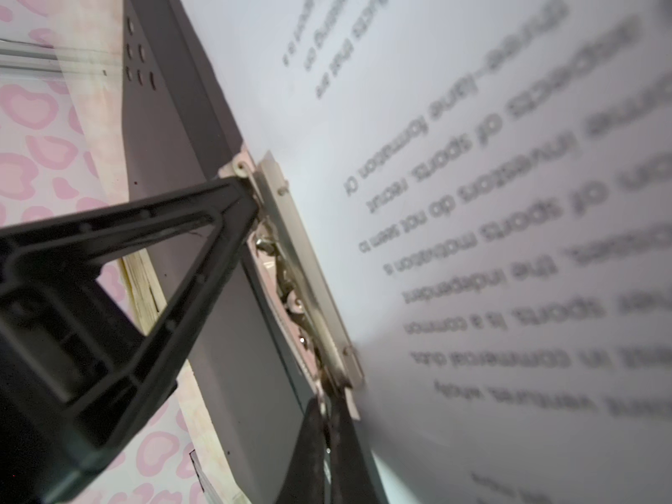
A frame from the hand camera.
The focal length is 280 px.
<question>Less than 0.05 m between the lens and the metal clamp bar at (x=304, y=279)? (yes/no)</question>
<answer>no</answer>
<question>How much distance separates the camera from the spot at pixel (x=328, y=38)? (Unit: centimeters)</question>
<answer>about 5.4 cm</answer>
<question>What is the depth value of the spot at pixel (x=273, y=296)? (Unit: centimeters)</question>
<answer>about 10.2 cm</answer>
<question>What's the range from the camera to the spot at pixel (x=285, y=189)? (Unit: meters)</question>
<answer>about 0.086 m</answer>
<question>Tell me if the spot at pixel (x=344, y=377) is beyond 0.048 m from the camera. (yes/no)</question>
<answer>yes</answer>
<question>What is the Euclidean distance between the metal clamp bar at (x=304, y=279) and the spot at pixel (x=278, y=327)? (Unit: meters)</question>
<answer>about 0.028 m</answer>
